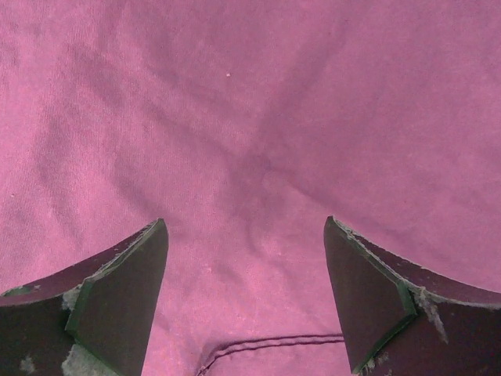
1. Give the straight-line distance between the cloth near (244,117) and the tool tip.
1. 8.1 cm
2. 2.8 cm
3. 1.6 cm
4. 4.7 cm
1. 8.1 cm
